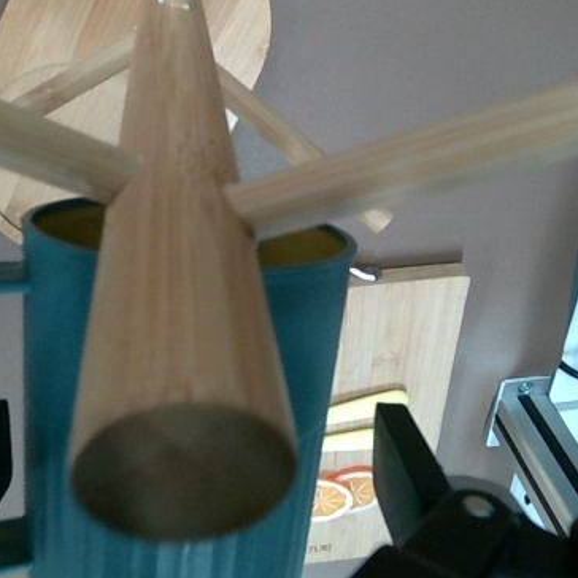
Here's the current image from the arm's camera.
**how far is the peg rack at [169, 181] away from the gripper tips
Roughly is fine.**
The fingertips are 0.10 metres from the peg rack at [169, 181].

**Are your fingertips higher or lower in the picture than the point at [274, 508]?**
The fingertips are higher in the picture.

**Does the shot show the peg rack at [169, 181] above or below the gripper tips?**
In the shot, the peg rack at [169, 181] is above the gripper tips.

